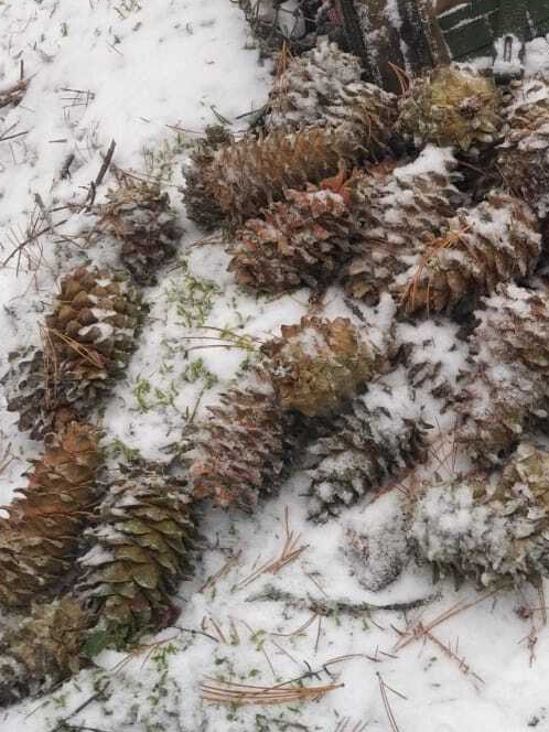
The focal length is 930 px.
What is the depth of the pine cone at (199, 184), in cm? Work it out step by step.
Opposite edges: (216, 123), (205, 231)
True span ≈ 10.8 cm
Apparent span = √((216 - 205)² + (231 - 123)²) = 109 px
Distance from the camera = focal length · true span / apparent span = 930 · 10.8 / 109 = 92.1 cm
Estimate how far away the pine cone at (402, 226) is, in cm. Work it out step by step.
Opposite edges: (455, 156), (343, 285)
True span ≈ 14.6 cm
Apparent span = √((455 - 343)² + (285 - 156)²) = 171 px
Distance from the camera = focal length · true span / apparent span = 930 · 14.6 / 171 = 79.4 cm
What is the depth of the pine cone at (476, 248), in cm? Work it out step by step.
Opposite edges: (396, 302), (536, 221)
True span ≈ 12.9 cm
Apparent span = √((536 - 396)² + (302 - 221)²) = 162 px
Distance from the camera = focal length · true span / apparent span = 930 · 12.9 / 162 = 74.1 cm
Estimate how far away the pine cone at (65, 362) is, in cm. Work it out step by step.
Opposite edges: (126, 277), (29, 436)
True span ≈ 16.0 cm
Apparent span = √((126 - 29)² + (436 - 277)²) = 186 px
Distance from the camera = focal length · true span / apparent span = 930 · 16.0 / 186 = 80.0 cm
